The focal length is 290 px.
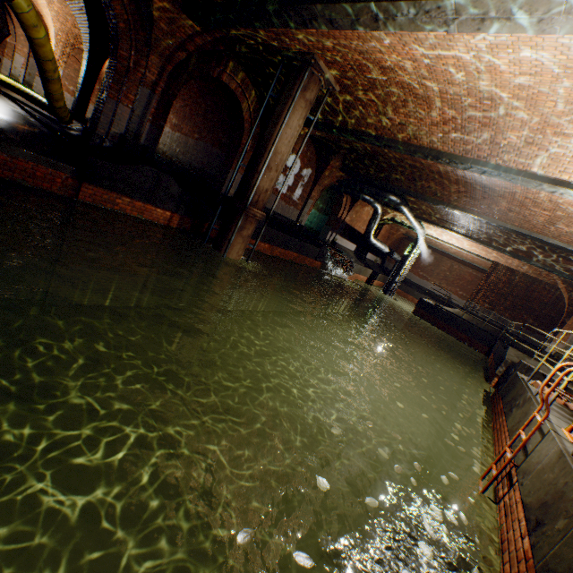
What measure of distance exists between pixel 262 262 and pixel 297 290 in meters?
4.22

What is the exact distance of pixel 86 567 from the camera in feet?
14.7

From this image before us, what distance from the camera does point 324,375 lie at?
14414mm

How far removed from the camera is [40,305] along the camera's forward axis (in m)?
7.67

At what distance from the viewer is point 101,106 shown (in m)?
8.55

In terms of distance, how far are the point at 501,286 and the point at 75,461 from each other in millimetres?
23314

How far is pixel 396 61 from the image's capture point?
6129mm

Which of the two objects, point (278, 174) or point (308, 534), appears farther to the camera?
point (278, 174)

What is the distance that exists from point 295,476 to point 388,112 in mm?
10480

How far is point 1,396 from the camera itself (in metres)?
5.93

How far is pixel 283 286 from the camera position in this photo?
620 inches

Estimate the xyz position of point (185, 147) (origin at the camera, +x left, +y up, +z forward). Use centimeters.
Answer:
(554, 765, 1575)

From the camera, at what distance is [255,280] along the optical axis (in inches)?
543

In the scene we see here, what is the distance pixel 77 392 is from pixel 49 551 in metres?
3.25

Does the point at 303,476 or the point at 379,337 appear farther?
the point at 379,337

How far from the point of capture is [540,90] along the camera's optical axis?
511 cm

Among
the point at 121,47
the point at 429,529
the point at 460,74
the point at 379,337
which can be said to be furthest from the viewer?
the point at 379,337

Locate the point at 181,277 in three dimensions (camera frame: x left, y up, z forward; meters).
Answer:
(3.98, 0.36, 10.84)

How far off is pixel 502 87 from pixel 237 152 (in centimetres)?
948

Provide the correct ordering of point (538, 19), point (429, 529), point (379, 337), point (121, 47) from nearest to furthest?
point (429, 529) → point (538, 19) → point (121, 47) → point (379, 337)

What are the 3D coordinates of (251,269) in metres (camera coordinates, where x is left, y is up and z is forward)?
(1.62, 0.80, 13.14)

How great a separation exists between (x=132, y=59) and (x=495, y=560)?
1249cm

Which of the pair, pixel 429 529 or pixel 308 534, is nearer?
pixel 429 529
